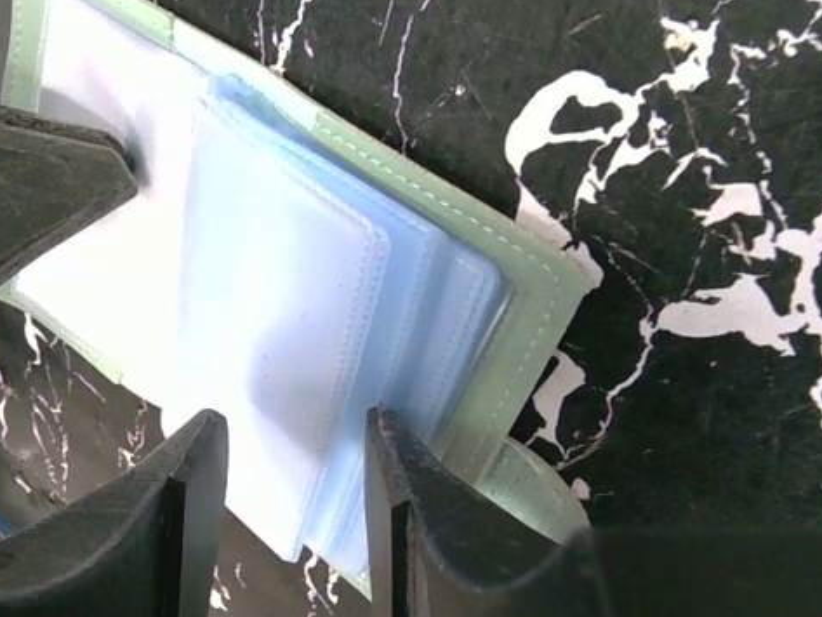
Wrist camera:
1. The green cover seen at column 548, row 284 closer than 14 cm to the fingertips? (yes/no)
Yes
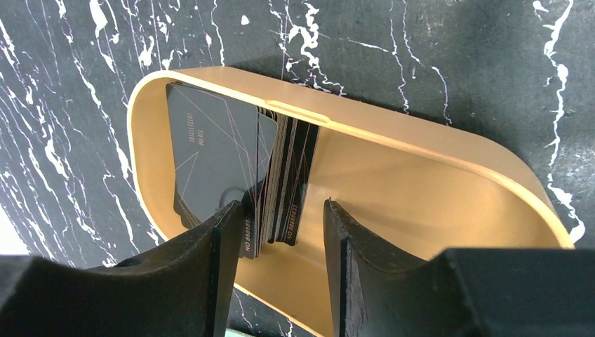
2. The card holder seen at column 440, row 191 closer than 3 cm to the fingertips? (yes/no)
No
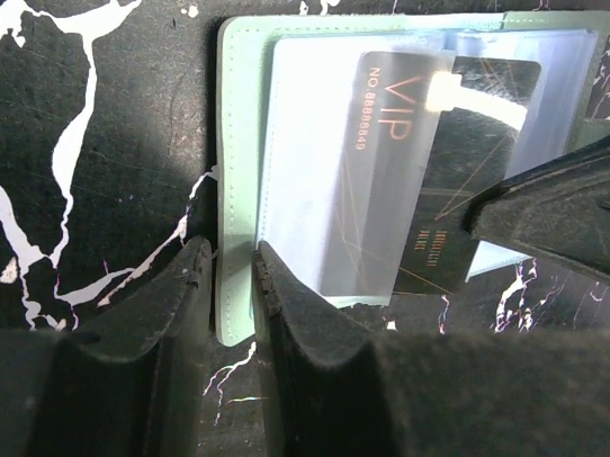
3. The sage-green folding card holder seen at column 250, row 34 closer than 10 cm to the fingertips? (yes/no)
Yes
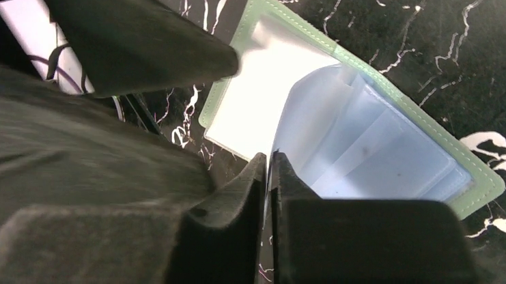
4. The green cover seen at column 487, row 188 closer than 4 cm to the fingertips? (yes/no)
No
